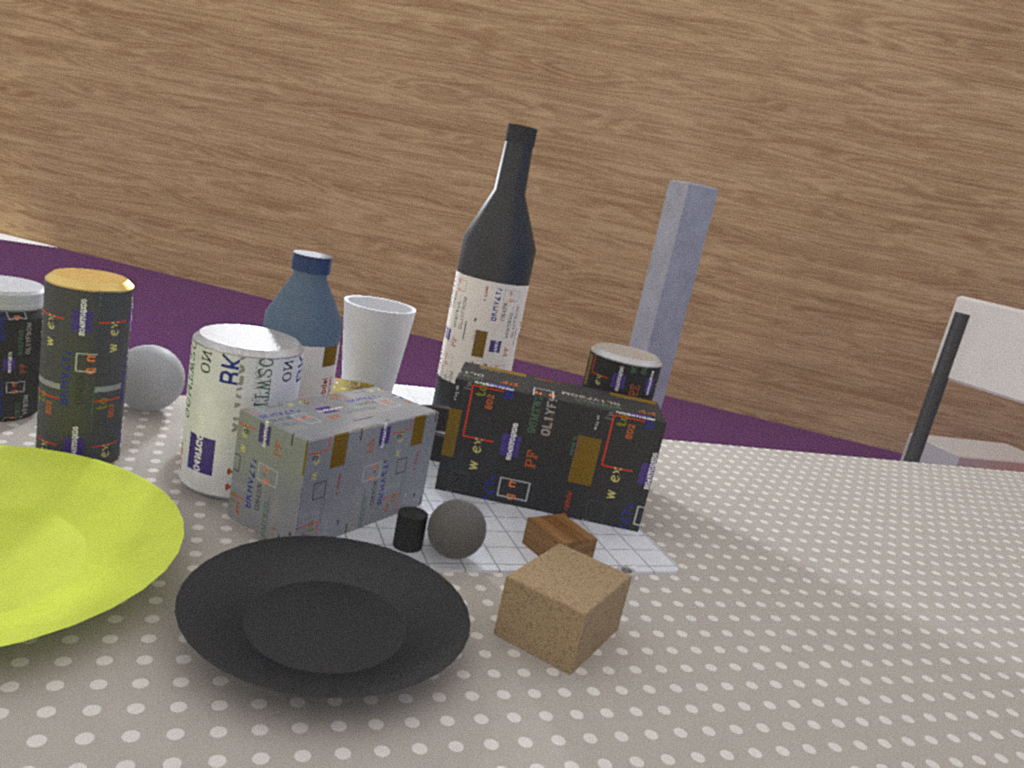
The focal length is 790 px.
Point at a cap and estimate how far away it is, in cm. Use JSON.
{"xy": [410, 529], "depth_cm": 52.1}
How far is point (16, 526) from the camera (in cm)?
45.7
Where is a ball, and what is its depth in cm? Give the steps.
Position in the image: (456, 529)
Edge pixels: (427, 529), (486, 529)
Span in the image = 486 - 427 = 59 px
True span ≈ 3.9 cm
Distance from the camera = focal length × true span / span in the image = 790 × 3.9 / 59 = 52.2 cm
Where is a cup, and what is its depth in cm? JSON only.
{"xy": [374, 339], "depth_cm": 79.4}
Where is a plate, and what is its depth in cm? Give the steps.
Position in the image: (322, 616)
Edge pixels: (176, 617), (468, 617)
Span in the image = 468 - 176 = 292 px
True span ≈ 15.0 cm
Distance from the camera = focal length × true span / span in the image = 790 × 15.0 / 292 = 40.6 cm
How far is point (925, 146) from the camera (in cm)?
354.0
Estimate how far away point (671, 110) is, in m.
3.71
